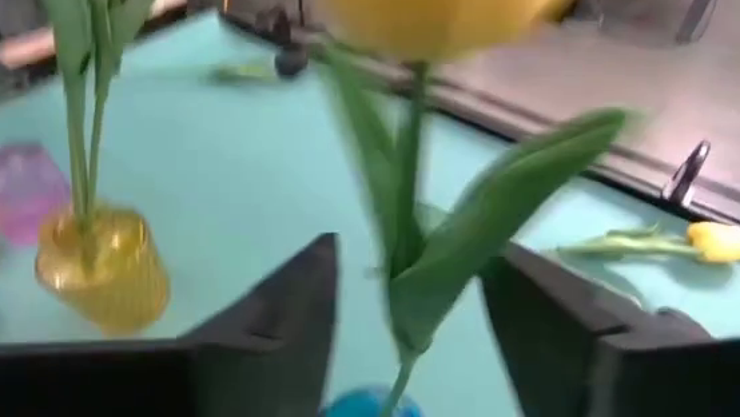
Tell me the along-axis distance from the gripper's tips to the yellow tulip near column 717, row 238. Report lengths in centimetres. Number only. 23.3
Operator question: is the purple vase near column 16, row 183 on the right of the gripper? nope
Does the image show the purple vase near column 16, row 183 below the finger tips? nope
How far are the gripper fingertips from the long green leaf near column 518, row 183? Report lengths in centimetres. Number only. 3.5
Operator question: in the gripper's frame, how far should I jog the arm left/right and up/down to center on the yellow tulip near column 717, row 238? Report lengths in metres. right by 0.284 and down by 0.126
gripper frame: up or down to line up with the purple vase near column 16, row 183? down
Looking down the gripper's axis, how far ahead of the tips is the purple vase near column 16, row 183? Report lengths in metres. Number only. 0.244
